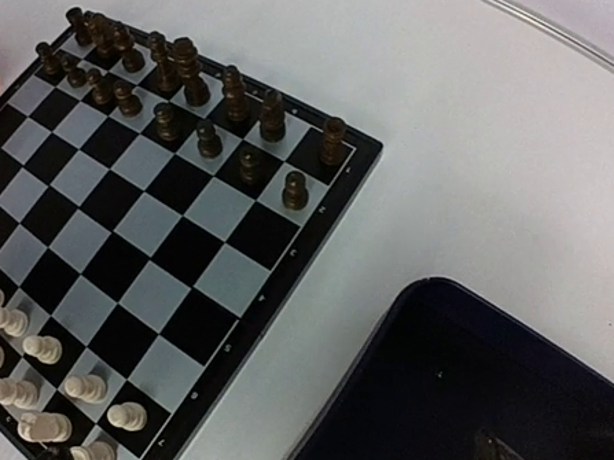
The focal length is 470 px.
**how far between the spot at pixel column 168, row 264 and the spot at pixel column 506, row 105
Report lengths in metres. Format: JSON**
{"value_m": 0.269}

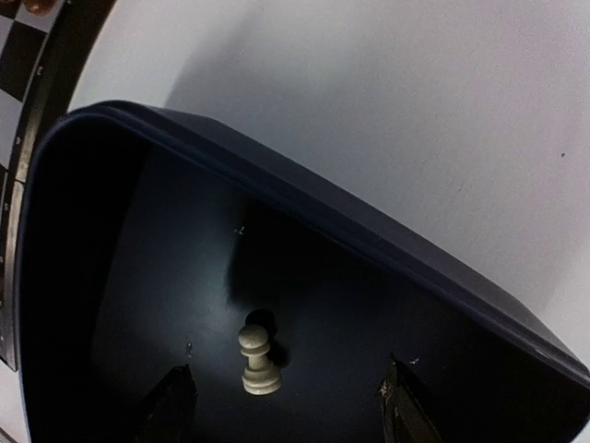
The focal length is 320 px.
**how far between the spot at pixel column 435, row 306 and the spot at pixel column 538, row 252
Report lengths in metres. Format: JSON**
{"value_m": 0.053}

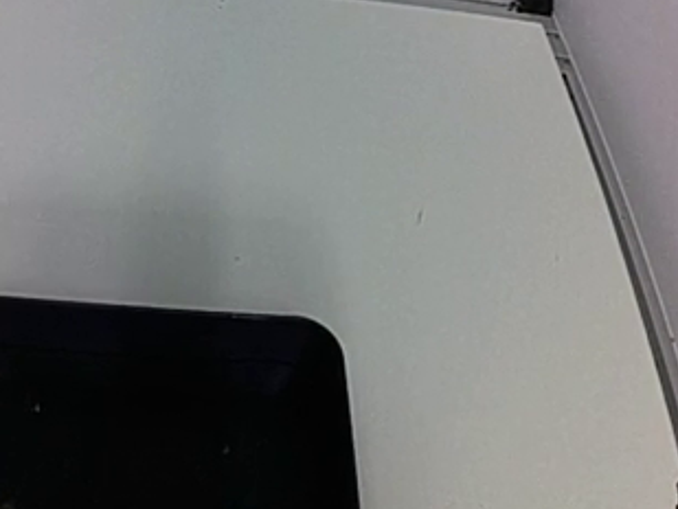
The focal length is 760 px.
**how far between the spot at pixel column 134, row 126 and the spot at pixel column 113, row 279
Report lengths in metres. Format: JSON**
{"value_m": 0.105}

